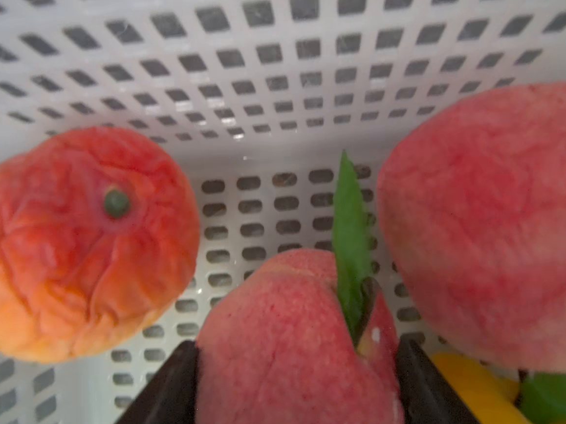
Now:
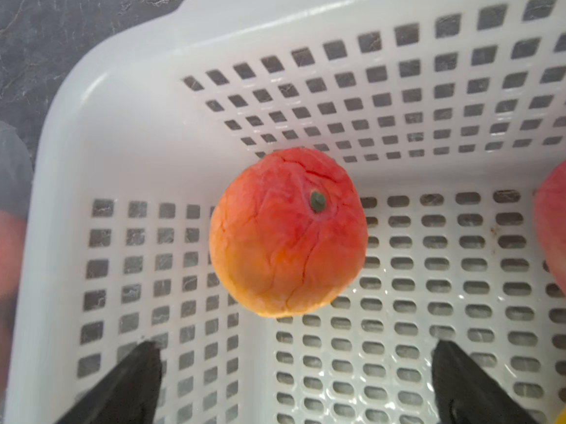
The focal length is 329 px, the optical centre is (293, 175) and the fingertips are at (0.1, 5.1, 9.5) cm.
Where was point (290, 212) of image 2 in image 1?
[62, 227]
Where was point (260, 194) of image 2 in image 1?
[11, 204]
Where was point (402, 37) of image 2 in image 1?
out of view
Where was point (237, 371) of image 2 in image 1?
[55, 412]
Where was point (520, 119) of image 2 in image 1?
[363, 90]
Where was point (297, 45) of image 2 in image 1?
out of view
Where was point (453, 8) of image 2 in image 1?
out of view
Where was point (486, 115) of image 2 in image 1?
[327, 85]
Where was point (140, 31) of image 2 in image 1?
out of view
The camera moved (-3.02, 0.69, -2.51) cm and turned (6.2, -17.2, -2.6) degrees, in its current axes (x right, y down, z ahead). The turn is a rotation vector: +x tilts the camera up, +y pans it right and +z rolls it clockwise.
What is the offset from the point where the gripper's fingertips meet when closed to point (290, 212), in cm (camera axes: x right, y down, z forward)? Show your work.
Same point in image 1: (62, 227)
Lens distortion: small
With the camera's turn undone = (62, 227) rotated by (-6.2, 17.2, 2.6) degrees = (182, 247)
Disparity in x = 182 − 290 = -108 px
Pixels from centre = 182 − 293 = -111 px
Depth = (focal length × move right − pixels from centre × move ahead) ÷ disparity = (329 × (-3.02) − (-111) × (-2.51)) ÷ (-108) = (-993.58 − 278.61) ÷ (-108) = -1272.19 ÷ (-108) = 11.8 cm
Right of the camera = (x − centre x) × depth ÷ focal length = (290 − 293) × 11.8 ÷ 329 = -0.1 cm
Down from the camera = (y − centre y) × depth ÷ focal length = (212 − 175) × 11.8 ÷ 329 = 1.3 cm
From the fingertips = (right, down, depth) − fingertips = (-0.1, 1.3, 11.8) − (0.1, 5.1, 9.5) = (-0.2, -3.8, 2.3) cm
Would the fingertips close on that exact spot? no
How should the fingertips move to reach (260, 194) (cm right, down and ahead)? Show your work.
Same point in image 1: (11, 204)
Lens distortion: small
With the camera's turn undone = (11, 204) rotated by (-6.2, 17.2, 2.6) degrees = (147, 223)
Disparity in x = 147 − 260 = -113 px
Pixels from centre = 147 − 293 = -146 px
Depth = (focal length × move right − pixels from centre × move ahead) ÷ disparity = (329 × (-3.02) − (-146) × (-2.51)) ÷ (-113) = (-993.58 − 366.46) ÷ (-113) = -1360.04 ÷ (-113) = 12.0 cm
Right of the camera = (x − centre x) × depth ÷ focal length = (260 − 293) × 12.0 ÷ 329 = -1.2 cm
Down from the camera = (y − centre y) × depth ÷ focal length = (194 − 175) × 12.0 ÷ 329 = 0.7 cm
From the fingertips = (right, down, depth) − fingertips = (-1.2, 0.7, 12.0) − (0.1, 5.1, 9.5) = (-1.3, -4.4, 2.5) cm
Would the fingertips close on that exact spot? no
